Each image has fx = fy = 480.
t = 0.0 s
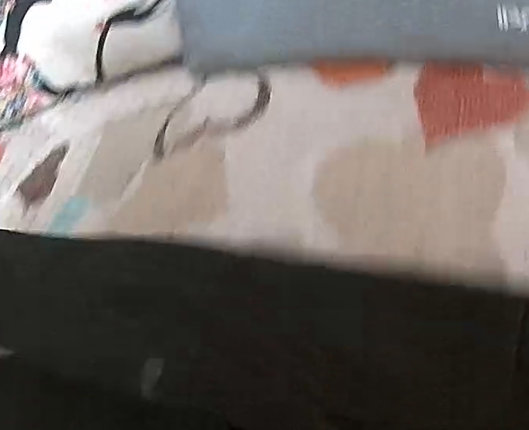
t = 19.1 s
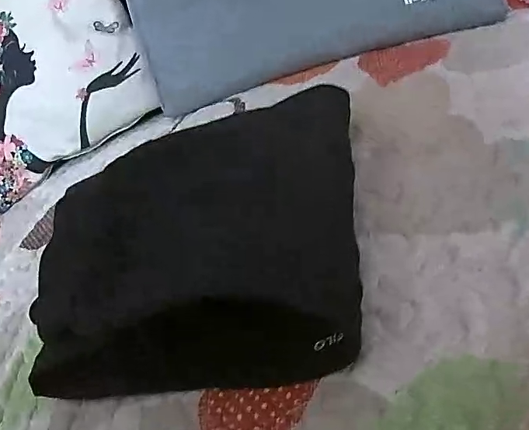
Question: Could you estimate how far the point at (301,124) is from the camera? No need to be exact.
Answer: 27 cm from the camera.

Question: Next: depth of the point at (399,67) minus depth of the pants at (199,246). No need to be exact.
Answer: It's 19 cm deeper.

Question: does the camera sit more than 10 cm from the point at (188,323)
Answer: Yes.

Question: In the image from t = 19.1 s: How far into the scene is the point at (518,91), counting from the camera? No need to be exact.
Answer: Roughly 30 cm from the viewpoint.

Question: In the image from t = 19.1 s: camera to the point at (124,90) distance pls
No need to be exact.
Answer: The depth is 55 cm.

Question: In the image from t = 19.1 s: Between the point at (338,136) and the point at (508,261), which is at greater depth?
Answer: The point at (338,136) sits farther back.

